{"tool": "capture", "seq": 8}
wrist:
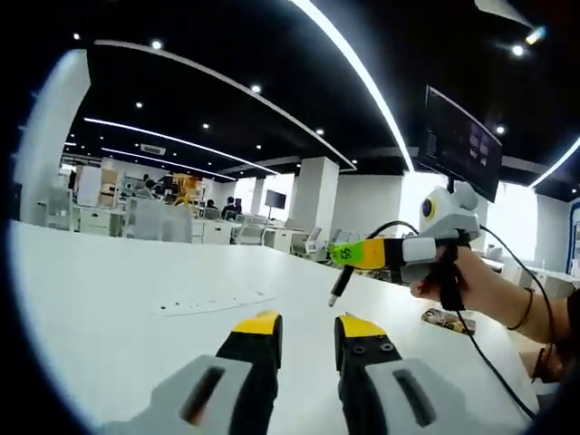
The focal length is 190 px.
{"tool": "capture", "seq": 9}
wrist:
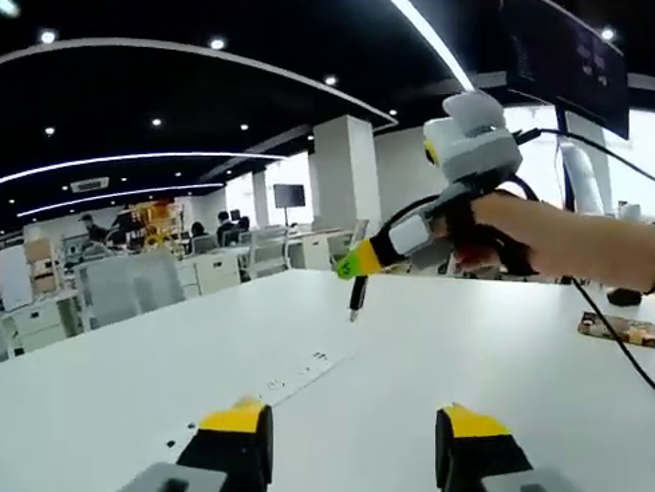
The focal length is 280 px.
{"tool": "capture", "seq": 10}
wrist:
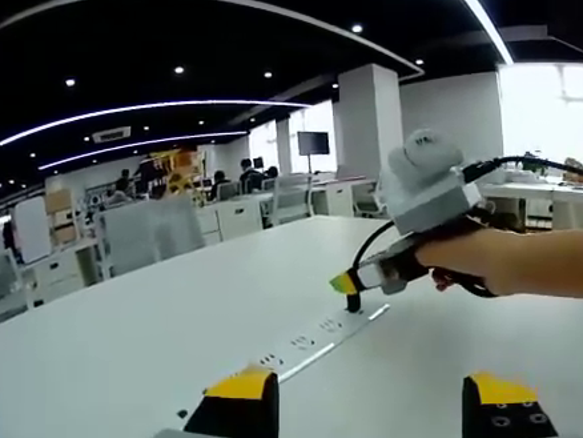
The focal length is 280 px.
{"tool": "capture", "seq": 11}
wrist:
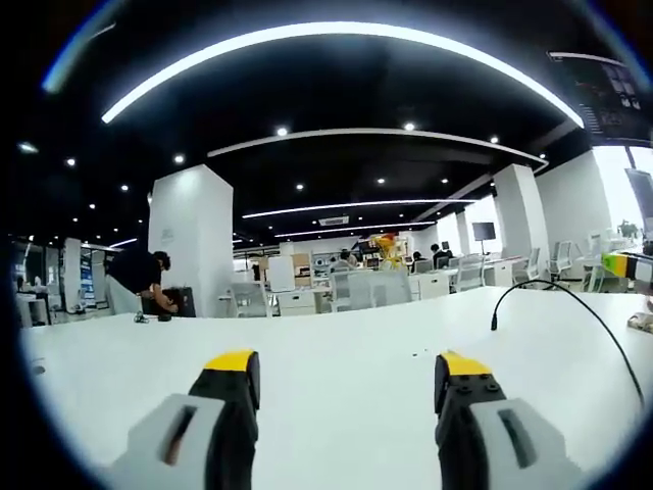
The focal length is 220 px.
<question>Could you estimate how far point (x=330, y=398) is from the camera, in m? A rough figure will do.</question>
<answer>0.3 meters</answer>
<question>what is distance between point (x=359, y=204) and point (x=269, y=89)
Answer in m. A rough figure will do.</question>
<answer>3.4 meters</answer>
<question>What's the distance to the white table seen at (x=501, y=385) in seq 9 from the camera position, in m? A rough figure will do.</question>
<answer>0.2 meters</answer>
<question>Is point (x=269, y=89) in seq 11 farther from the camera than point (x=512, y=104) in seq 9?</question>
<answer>no</answer>
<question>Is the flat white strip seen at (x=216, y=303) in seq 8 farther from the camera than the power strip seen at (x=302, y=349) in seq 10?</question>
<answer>yes</answer>
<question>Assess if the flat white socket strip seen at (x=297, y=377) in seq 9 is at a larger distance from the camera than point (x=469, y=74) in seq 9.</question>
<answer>no</answer>
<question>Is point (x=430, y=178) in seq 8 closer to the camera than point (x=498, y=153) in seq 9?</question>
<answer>no</answer>
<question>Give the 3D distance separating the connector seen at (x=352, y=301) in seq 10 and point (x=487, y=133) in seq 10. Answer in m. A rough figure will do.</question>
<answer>4.5 meters</answer>
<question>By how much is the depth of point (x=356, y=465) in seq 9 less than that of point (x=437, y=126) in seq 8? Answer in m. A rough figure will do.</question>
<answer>0.4 meters</answer>
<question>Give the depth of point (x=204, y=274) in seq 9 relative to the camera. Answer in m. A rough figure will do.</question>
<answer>2.1 meters</answer>
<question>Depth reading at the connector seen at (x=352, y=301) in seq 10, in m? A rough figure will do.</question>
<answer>0.3 meters</answer>
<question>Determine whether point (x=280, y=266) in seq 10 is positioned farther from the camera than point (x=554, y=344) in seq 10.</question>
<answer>yes</answer>
